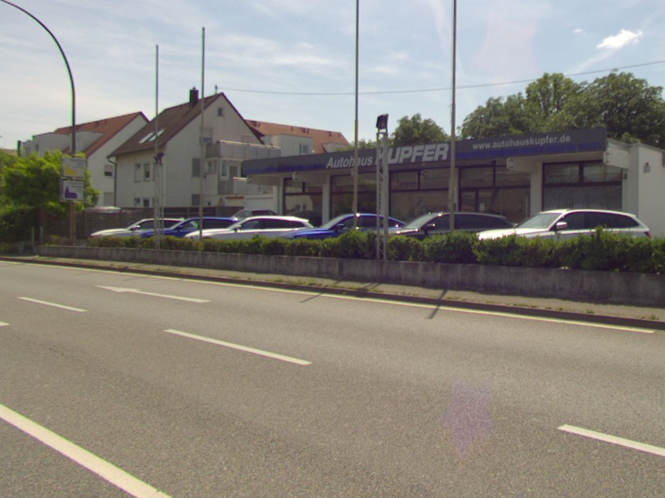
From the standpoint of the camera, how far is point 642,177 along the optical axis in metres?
21.5

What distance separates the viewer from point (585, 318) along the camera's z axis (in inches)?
332

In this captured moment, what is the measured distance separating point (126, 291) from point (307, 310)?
5553 millimetres

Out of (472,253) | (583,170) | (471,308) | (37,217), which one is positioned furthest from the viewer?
(37,217)

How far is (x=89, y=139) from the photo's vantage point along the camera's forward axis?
71.4 m

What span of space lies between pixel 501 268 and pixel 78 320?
6820mm

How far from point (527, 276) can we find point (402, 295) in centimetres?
217

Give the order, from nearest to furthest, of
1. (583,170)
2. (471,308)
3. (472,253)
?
(471,308) → (472,253) → (583,170)

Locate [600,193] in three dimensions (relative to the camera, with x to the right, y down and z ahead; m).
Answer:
(11.44, -2.25, 26.25)

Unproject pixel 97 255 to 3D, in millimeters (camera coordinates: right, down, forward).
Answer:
(-8264, 160, 24211)

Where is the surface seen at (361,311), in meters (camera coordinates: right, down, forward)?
(0.49, 0.97, 10.42)

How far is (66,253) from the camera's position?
26150 millimetres

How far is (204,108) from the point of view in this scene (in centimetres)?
5348

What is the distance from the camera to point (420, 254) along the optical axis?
12999 mm

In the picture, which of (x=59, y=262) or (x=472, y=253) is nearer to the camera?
(x=472, y=253)

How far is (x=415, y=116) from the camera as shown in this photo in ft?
195

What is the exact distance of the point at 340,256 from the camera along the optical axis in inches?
589

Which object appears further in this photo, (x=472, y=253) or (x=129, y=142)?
(x=129, y=142)

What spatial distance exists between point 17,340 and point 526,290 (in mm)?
7520

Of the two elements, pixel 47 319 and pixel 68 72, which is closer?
pixel 47 319

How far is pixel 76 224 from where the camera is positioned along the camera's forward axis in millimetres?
31897

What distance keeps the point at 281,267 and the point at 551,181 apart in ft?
42.4

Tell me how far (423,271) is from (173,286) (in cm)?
613
